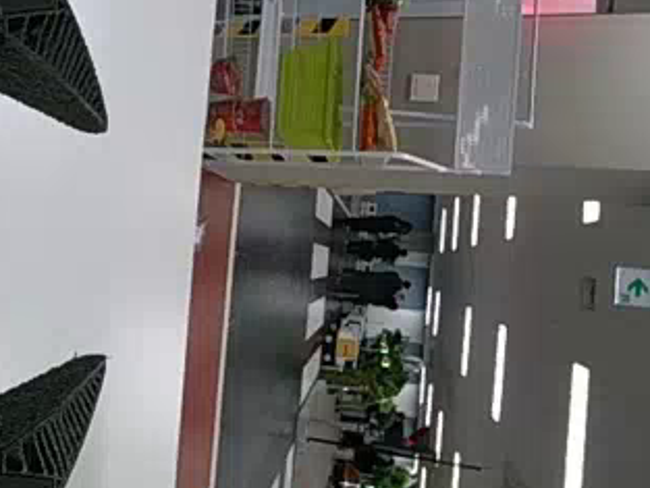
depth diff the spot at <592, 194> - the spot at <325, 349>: -21.1 feet
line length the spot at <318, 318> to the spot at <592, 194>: 19.1 feet
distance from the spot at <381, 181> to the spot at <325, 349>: 22.1 feet
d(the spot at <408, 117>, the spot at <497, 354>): 17.6 feet
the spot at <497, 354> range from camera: 21.5 feet
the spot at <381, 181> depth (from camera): 8.6 feet
